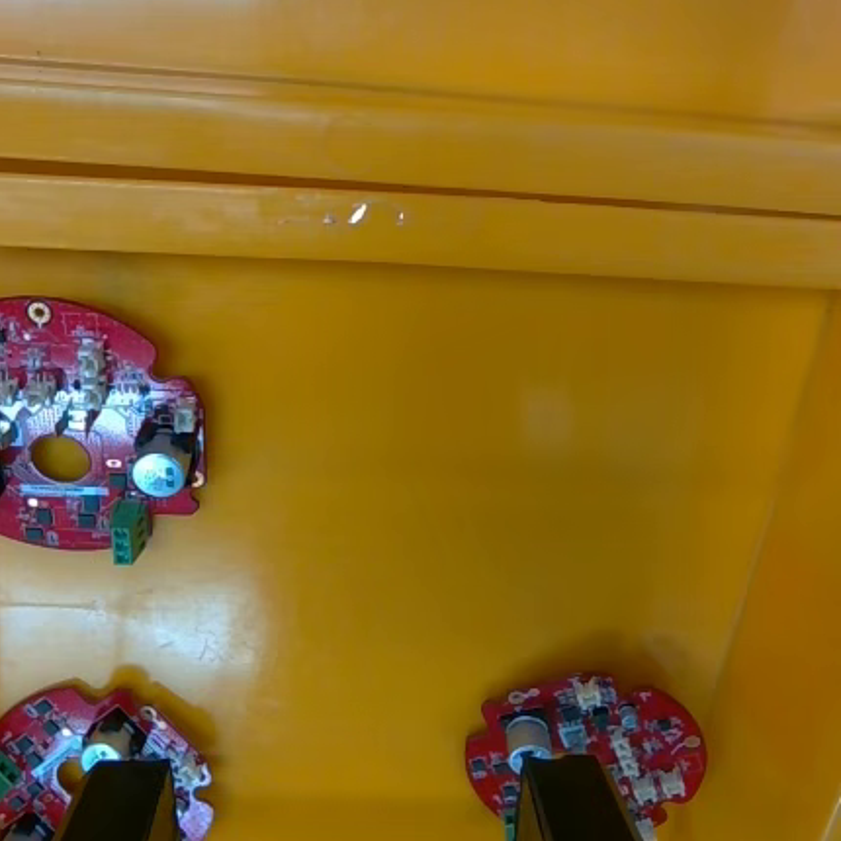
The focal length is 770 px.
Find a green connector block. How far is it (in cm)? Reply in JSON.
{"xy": [128, 523], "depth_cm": 24.1}
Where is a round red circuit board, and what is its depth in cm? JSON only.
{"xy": [34, 740], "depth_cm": 28.7}
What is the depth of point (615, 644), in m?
0.287
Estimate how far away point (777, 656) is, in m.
0.262
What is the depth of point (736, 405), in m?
0.252
